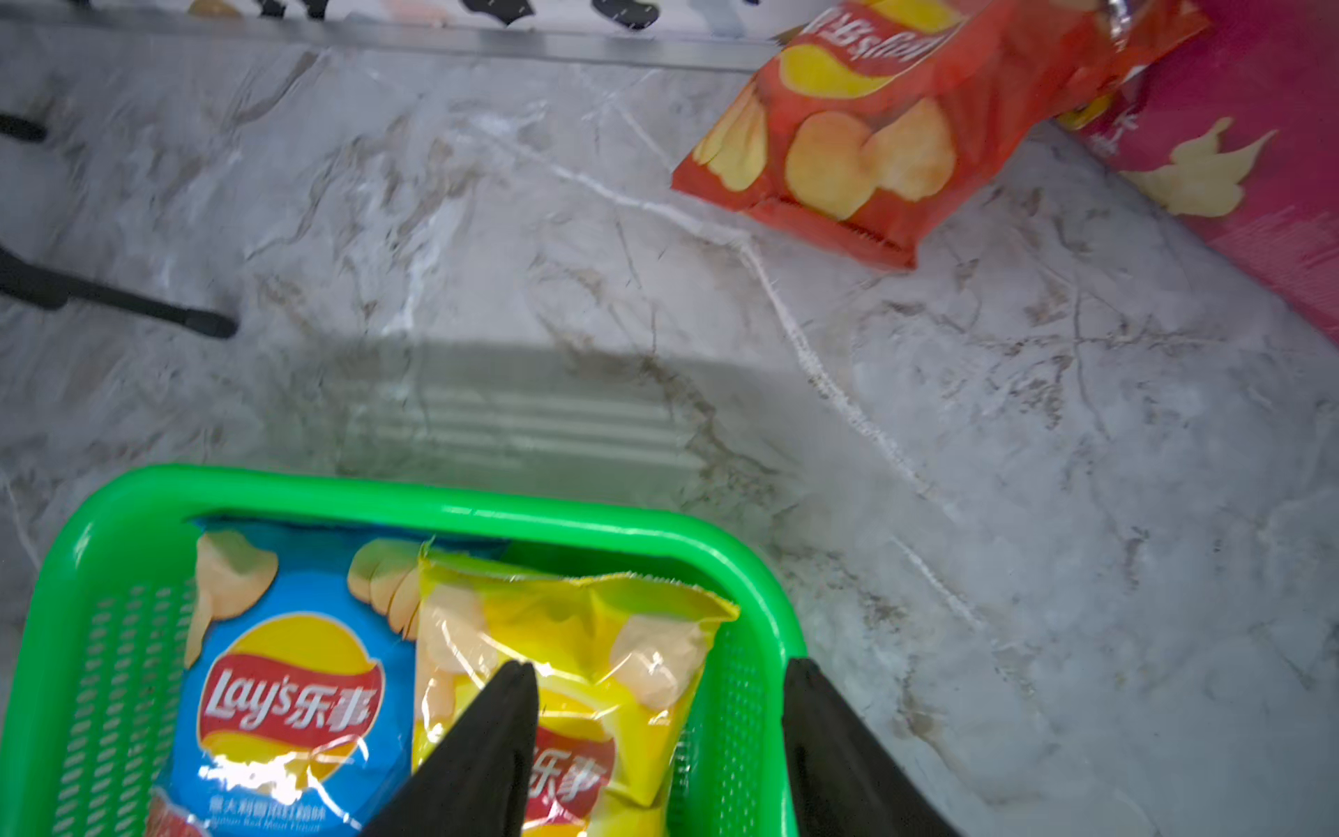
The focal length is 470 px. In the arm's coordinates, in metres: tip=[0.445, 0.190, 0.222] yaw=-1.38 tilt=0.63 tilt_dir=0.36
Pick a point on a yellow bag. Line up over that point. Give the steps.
Yellow bag: pixel (616, 637)
Going straight down, the gripper lands at: (696, 574)
Gap right in the picture ~ -0.036 m
Gap up in the picture ~ -0.025 m
Picture right, in the arm's axes = (cos(yaw), sin(yaw)) = (cos(-1.38), sin(-1.38)) = (0.190, -0.982)
Picture up, in the arm's axes = (-sin(yaw), cos(yaw)) = (0.982, 0.190)
Move = gap right * picture right + gap up * picture up = -0.036 * (0.190, -0.982) + (-0.025) * (0.982, 0.190) = (-0.031, 0.031) m
New position = tip + move = (0.445, 0.190) + (-0.031, 0.031) = (0.414, 0.221) m
Distance to move = sqrt((-0.031)**2 + 0.031**2) = 0.044 m
Lined up before the move (within 0.02 m)? 0.044 >= 0.02, so no
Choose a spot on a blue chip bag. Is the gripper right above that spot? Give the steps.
Blue chip bag: pixel (295, 716)
Going straight down, the gripper lands at: (696, 574)
Gap right in the picture ~ -0.195 m
Gap up in the picture ~ -0.065 m
Picture right, in the arm's axes = (cos(yaw), sin(yaw)) = (cos(-1.38), sin(-1.38)) = (0.190, -0.982)
Picture up, in the arm's axes = (-sin(yaw), cos(yaw)) = (0.982, 0.190)
Move = gap right * picture right + gap up * picture up = -0.195 * (0.190, -0.982) + (-0.065) * (0.982, 0.190) = (-0.101, 0.179) m
New position = tip + move = (0.445, 0.190) + (-0.101, 0.179) = (0.344, 0.369) m
Distance to move = sqrt((-0.101)**2 + 0.179**2) = 0.206 m
Lined up (within 0.02 m)? 0.206 >= 0.02, so no
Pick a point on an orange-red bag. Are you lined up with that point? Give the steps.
Orange-red bag: pixel (876, 123)
Going straight down, the gripper lands at: (696, 574)
Gap right in the picture ~ 0.077 m
Gap up in the picture ~ 0.178 m
Picture right, in the arm's axes = (cos(yaw), sin(yaw)) = (cos(-1.38), sin(-1.38)) = (0.190, -0.982)
Picture up, in the arm's axes = (-sin(yaw), cos(yaw)) = (0.982, 0.190)
Move = gap right * picture right + gap up * picture up = 0.077 * (0.190, -0.982) + 0.178 * (0.982, 0.190) = (0.189, -0.042) m
New position = tip + move = (0.445, 0.190) + (0.189, -0.042) = (0.634, 0.148) m
Distance to move = sqrt(0.189**2 + (-0.042)**2) = 0.194 m
Lined up (within 0.02 m)? 0.194 >= 0.02, so no
